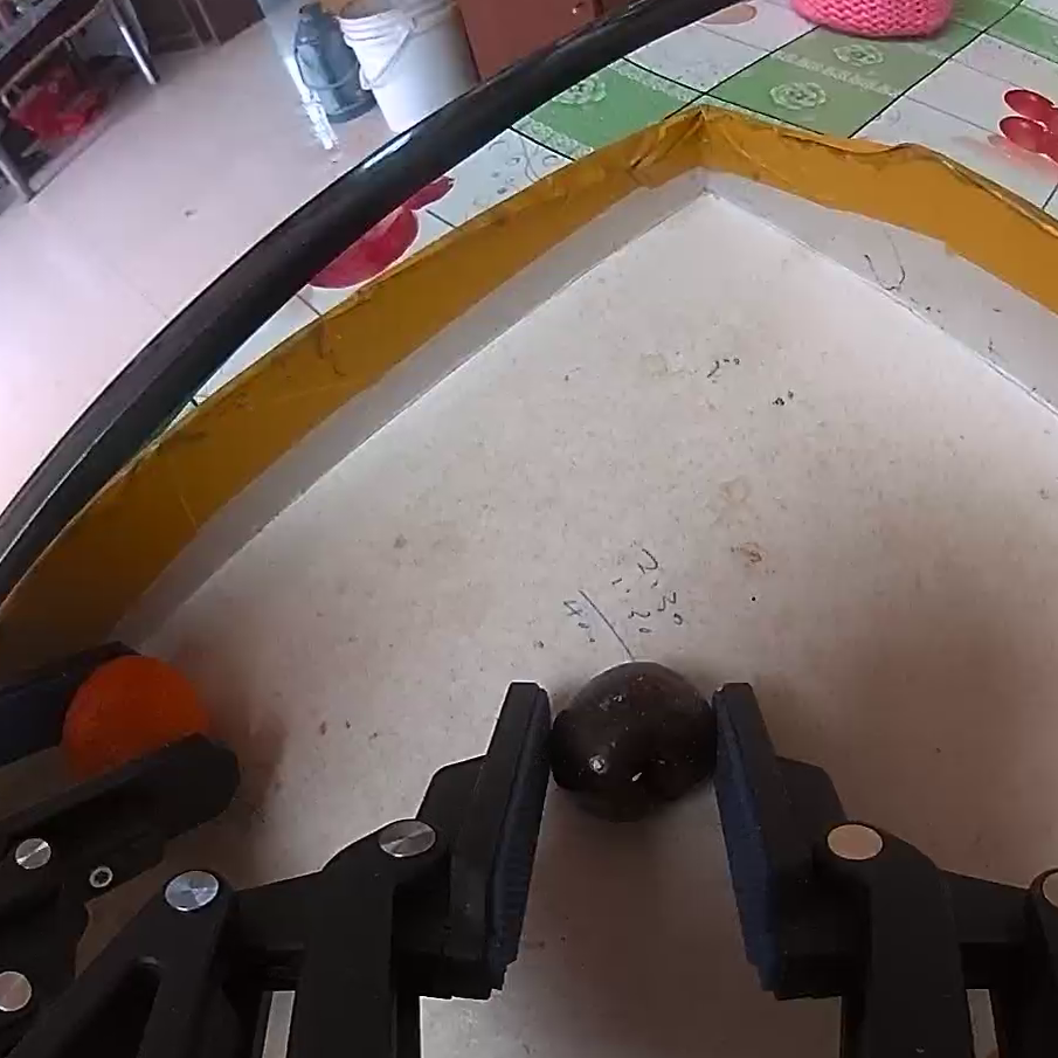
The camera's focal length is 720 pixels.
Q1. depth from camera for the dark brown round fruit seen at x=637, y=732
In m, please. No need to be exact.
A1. approximately 0.11 m

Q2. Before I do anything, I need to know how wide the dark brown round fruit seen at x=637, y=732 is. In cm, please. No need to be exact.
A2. approximately 3 cm

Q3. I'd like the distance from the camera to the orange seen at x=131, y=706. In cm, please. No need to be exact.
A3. approximately 11 cm

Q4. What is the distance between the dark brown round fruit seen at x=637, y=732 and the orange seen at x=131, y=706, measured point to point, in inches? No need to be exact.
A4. approximately 4 in

